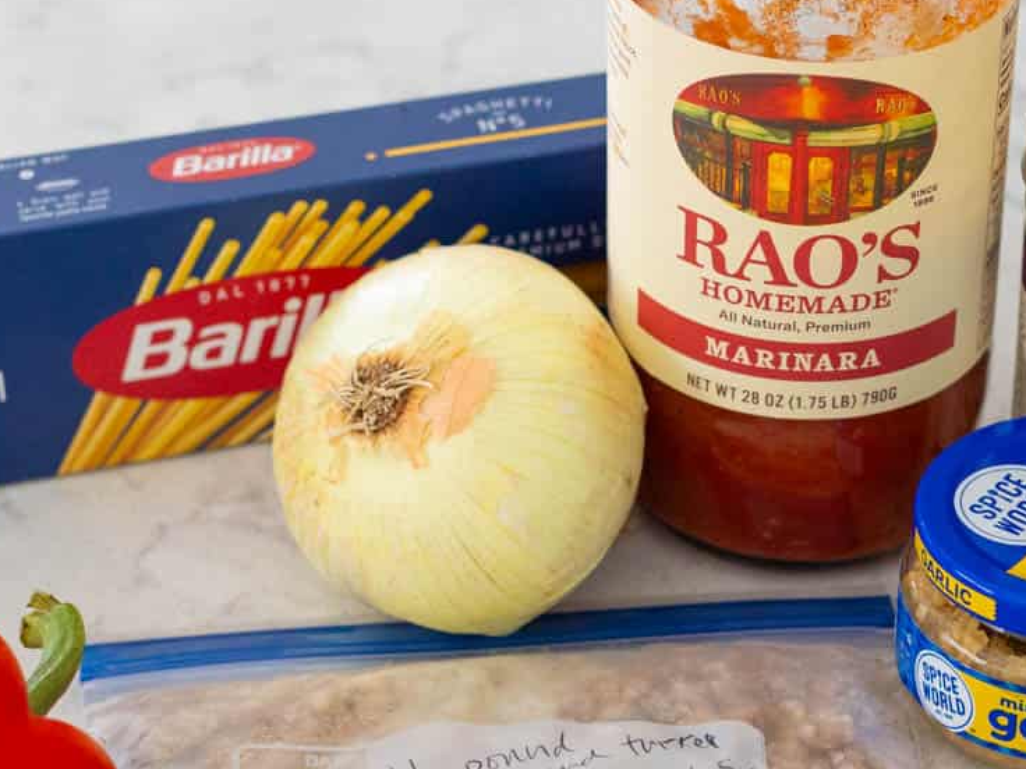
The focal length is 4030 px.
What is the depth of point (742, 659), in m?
0.892
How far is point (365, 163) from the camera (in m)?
0.929
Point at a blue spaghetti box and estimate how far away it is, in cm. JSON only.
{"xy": [55, 296], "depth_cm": 91.5}
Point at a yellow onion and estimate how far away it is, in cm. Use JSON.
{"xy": [459, 440], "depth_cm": 86.7}
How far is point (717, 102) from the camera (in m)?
0.846
